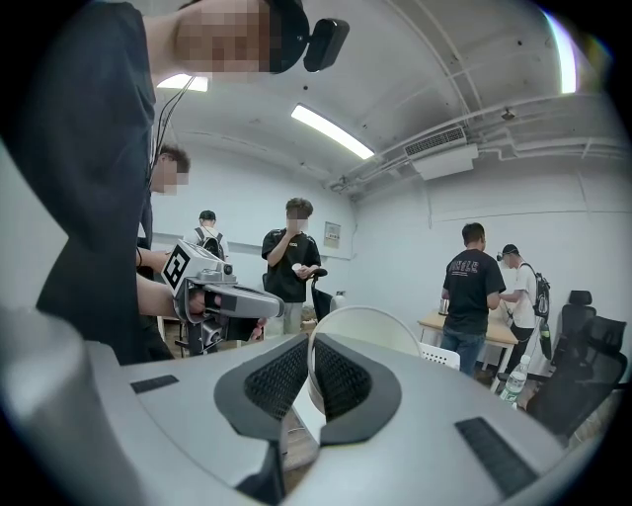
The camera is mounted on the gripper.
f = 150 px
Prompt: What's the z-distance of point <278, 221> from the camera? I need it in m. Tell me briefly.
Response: The distance between the lens and point <278, 221> is 2.681 m.

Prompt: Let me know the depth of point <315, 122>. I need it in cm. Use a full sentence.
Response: Seen from the camera, point <315, 122> lies at a depth of 136.8 cm.

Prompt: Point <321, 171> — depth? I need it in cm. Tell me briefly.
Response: The camera sees point <321, 171> at a depth of 257.5 cm.

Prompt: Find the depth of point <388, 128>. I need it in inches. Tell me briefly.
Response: Measured from the camera, point <388, 128> is 69.9 in away.

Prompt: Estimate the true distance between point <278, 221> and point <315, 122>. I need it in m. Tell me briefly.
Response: From point <278, 221> to point <315, 122> it is 1.722 m.

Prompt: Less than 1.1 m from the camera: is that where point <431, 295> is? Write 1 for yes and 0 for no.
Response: 0

